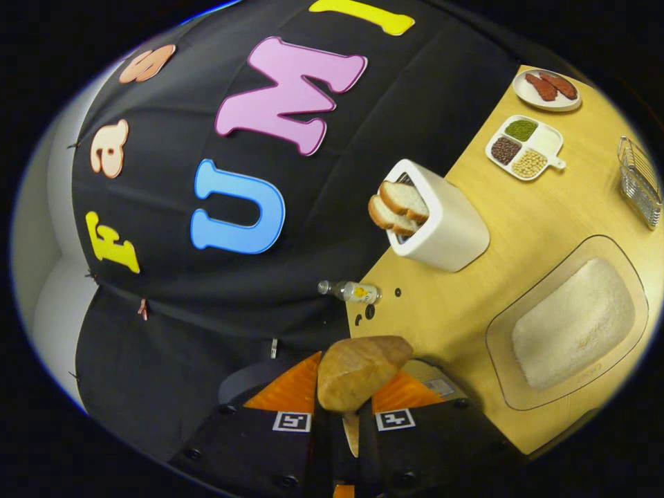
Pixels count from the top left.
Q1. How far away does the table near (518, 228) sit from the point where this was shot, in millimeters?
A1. Around 291 millimeters

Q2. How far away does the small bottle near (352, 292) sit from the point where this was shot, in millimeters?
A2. Around 626 millimeters

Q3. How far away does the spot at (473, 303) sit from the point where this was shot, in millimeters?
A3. Around 351 millimeters

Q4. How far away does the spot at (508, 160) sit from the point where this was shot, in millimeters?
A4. Around 309 millimeters

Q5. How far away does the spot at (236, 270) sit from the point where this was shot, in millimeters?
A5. Around 824 millimeters

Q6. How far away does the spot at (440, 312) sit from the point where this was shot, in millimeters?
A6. Around 423 millimeters

